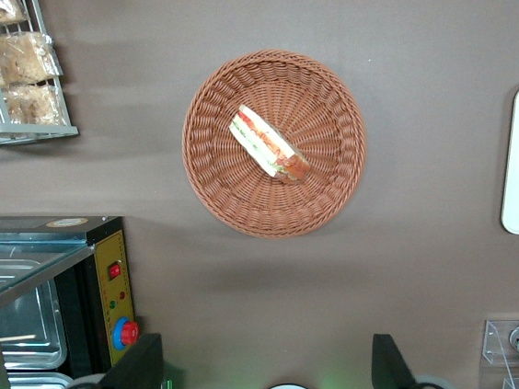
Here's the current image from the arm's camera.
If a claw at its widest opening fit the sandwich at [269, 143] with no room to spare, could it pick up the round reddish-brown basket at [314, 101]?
no

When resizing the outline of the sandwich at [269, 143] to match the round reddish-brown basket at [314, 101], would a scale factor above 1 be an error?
no

